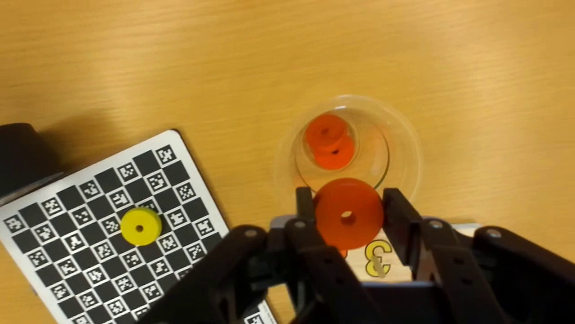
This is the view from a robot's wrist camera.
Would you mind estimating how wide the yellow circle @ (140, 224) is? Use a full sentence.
The span of the yellow circle @ (140, 224) from edge to edge is 38 mm.
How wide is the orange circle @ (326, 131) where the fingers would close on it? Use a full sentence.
The orange circle @ (326, 131) is roughly 37 mm across.
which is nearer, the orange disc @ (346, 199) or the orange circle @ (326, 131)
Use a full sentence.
Between the orange disc @ (346, 199) and the orange circle @ (326, 131), the one closer to the camera is the orange disc.
